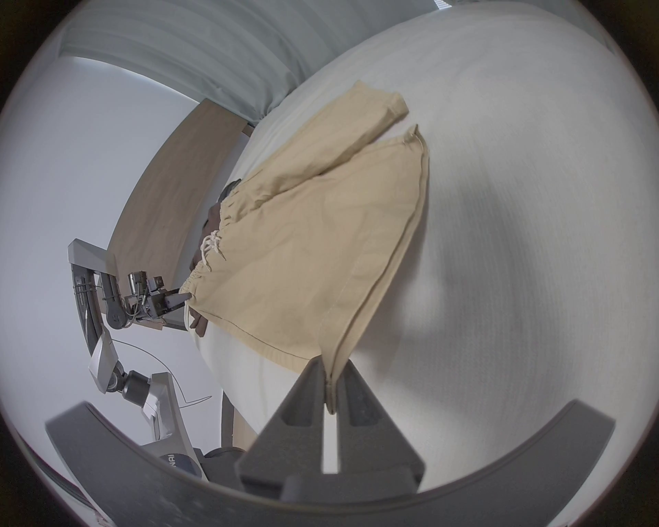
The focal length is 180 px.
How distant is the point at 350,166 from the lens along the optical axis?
7.69 inches

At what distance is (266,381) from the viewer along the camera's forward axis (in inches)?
7.67

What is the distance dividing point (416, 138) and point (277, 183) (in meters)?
0.20

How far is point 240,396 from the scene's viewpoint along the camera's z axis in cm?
22.6

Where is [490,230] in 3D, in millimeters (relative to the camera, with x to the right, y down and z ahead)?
(107, -22, 92)

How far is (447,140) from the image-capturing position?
12.6 centimetres

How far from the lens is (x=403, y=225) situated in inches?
4.53

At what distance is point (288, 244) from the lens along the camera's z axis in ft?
0.67

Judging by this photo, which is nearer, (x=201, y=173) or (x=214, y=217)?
(x=214, y=217)

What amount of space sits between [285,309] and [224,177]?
1172 mm

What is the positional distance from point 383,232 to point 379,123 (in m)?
0.15

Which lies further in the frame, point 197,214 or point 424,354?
point 197,214

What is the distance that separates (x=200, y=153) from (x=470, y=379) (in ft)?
4.56

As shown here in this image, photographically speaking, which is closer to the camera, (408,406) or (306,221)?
(408,406)

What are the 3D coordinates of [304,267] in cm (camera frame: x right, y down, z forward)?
(-2.5, 0.3, 17.7)

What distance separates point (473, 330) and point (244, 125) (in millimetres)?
1603

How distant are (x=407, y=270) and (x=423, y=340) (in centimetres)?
5.1

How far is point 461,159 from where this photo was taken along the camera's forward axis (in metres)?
0.11

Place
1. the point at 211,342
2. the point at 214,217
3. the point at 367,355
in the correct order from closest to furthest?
1. the point at 367,355
2. the point at 211,342
3. the point at 214,217

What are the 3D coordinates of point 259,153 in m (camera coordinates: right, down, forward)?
(-0.270, -0.429, 0.597)

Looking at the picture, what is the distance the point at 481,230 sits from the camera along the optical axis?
0.315ft

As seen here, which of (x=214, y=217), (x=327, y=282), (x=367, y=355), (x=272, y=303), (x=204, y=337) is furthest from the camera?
(x=214, y=217)

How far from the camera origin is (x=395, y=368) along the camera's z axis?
0.359 feet
